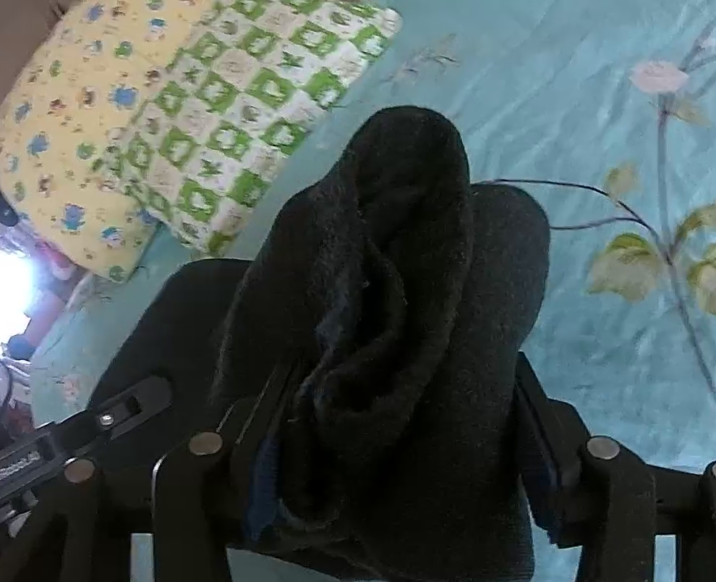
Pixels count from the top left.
Could you work out the distance between pixel (79, 336) and pixel (541, 580), in cm? Reply in plain English.
61.3 cm or so.
Give the depth of pixel (623, 174) relative to the camera. In cm, please. Reply in plain English.
Depth: 17.0 cm.
Measure pixel (545, 104) to pixel (623, 174), straight line. In cm, please. Reply in plain English.
Somewhere around 7.7 cm.
Give me the difference in range between pixel (545, 104) and pixel (541, 580), the first being farther. In cm, please. Reply in plain English.
10.3 cm.
In this image, which is closer: pixel (110, 57) or pixel (79, 336)? Reply in plain English.
Pixel (110, 57) is nearer.
